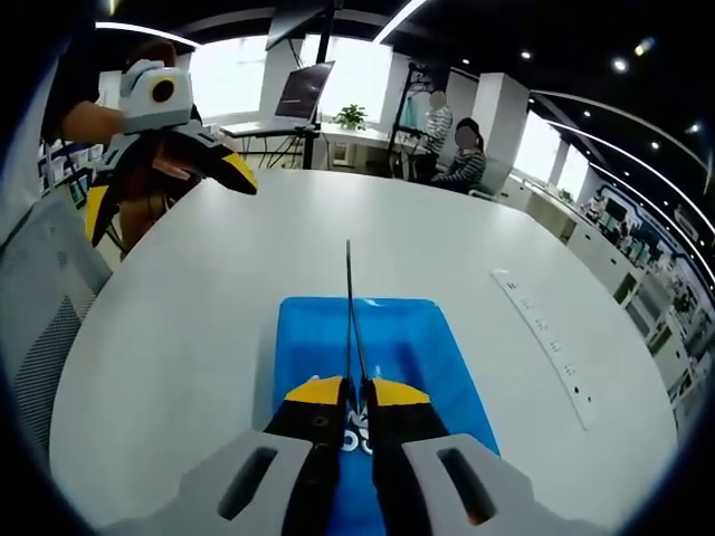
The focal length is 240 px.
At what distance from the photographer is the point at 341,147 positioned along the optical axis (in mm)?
3272

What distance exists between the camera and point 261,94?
9.703 feet

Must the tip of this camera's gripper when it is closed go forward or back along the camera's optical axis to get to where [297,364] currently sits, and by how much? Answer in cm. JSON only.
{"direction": "forward", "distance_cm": 4.9}

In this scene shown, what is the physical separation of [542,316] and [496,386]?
0.182m

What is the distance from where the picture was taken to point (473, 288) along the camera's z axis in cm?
30.0

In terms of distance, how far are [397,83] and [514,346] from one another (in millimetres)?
4542

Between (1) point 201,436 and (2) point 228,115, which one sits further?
(2) point 228,115

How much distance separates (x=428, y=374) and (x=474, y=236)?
1.221 feet

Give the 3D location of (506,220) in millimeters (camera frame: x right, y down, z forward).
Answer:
(462, -164, 621)

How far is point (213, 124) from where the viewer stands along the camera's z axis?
3.034 metres

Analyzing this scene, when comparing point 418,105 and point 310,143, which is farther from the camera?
point 418,105

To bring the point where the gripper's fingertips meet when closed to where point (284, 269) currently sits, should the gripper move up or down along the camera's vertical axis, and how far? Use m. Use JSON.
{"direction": "up", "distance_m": 0.065}

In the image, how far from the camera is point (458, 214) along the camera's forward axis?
0.535 m

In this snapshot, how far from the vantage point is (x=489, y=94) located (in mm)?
2645

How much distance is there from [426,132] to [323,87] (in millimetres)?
1288

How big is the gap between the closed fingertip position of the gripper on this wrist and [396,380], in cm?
6.4

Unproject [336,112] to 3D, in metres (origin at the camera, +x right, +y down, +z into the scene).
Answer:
(-0.374, -2.753, 3.360)

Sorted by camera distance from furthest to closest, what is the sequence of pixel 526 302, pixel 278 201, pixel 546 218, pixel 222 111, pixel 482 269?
pixel 222 111 > pixel 546 218 > pixel 278 201 > pixel 482 269 > pixel 526 302

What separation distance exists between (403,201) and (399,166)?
1.848 meters

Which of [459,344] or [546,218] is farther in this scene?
[546,218]

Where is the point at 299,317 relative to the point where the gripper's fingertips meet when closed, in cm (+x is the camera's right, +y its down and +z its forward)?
(-4.6, -2.9, 3.9)

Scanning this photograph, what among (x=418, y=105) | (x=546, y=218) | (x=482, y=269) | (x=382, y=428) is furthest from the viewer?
(x=546, y=218)

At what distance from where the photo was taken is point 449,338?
0.517 ft

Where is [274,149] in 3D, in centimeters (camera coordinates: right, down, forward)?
(-149.9, -220.2, 359.6)

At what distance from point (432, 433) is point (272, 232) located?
32.2 centimetres

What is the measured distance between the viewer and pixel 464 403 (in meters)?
0.127

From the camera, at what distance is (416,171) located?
2113 millimetres
